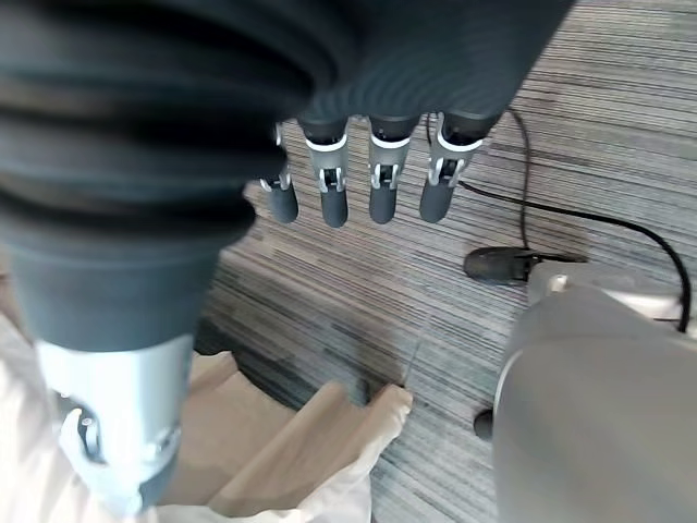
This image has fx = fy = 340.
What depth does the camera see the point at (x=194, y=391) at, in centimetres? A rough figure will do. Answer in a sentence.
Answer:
The point at (x=194, y=391) has a depth from the camera of 59 centimetres.
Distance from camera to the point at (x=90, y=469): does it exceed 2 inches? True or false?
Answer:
True
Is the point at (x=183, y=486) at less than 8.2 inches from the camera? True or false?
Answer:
False
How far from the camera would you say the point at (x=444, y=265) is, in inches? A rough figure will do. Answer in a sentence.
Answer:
From the lens, the point at (x=444, y=265) is about 26 inches away.
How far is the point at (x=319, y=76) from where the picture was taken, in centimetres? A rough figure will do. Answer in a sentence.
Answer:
The point at (x=319, y=76) has a depth from the camera of 6 centimetres.
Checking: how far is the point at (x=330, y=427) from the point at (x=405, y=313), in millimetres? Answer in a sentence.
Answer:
From the point at (x=330, y=427) to the point at (x=405, y=313) it is 284 millimetres.
